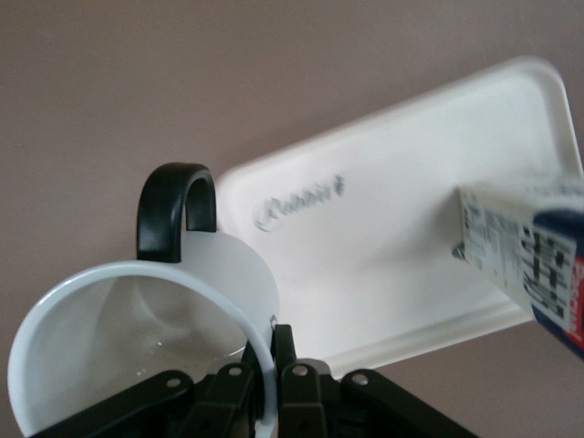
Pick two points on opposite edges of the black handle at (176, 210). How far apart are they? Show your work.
True size ≈ 3.8 cm
Edges: (176, 162), (176, 263)
Size in pixels = 263 - 162 = 101 px
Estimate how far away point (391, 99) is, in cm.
29.9
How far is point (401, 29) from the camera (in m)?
0.288
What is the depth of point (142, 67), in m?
0.302
